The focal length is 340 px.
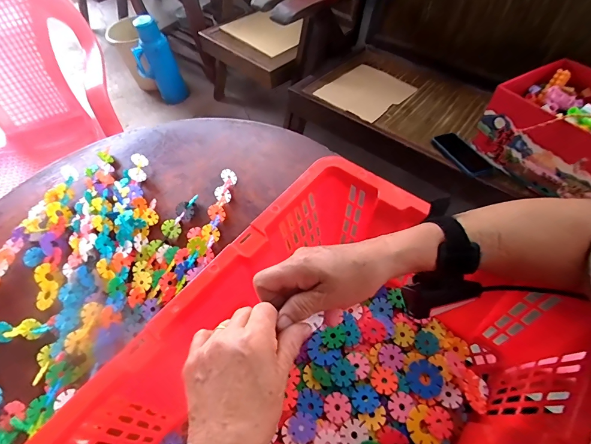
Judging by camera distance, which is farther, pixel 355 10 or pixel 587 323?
pixel 355 10

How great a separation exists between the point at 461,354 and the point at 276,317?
294 mm

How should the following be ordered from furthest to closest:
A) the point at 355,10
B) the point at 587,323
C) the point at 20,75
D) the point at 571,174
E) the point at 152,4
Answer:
the point at 152,4 > the point at 355,10 > the point at 20,75 > the point at 571,174 > the point at 587,323

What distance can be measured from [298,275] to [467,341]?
30.2 centimetres

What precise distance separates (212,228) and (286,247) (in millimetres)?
174

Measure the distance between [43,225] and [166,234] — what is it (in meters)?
0.23

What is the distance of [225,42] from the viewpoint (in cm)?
128.6

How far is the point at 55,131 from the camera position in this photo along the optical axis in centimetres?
101.3

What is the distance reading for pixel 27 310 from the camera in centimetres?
51.4

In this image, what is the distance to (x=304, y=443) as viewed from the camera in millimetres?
394

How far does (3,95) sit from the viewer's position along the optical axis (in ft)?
3.14

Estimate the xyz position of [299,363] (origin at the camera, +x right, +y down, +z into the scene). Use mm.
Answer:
(6, 183, 448)

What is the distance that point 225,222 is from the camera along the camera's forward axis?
596mm

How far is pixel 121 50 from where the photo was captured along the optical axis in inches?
58.24

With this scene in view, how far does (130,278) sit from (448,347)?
18.16 inches

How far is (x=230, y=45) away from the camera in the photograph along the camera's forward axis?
127.9 cm

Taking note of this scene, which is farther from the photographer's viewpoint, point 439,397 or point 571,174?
point 571,174

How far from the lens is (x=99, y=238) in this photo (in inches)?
20.95

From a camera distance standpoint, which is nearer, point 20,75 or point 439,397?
point 439,397

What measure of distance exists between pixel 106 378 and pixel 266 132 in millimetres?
520

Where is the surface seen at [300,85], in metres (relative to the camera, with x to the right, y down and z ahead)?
(0.016, -0.438, 1.107)

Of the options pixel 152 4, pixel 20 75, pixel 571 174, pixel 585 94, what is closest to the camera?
pixel 571 174

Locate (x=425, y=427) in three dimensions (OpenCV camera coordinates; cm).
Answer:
(14.8, 23.4, 39.4)
